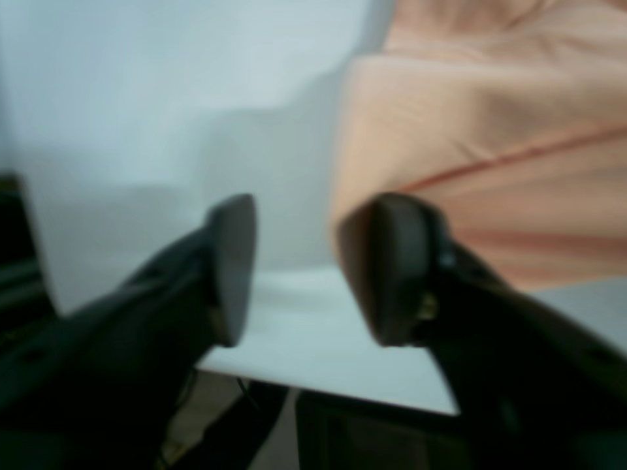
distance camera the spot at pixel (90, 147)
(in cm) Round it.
23 cm
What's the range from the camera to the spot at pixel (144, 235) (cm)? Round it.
23 cm
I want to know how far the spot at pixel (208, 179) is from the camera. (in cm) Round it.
20 cm
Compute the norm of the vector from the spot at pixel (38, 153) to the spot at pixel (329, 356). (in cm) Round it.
24 cm
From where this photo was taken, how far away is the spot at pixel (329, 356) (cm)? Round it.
19 cm
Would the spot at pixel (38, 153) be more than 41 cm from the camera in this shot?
nope
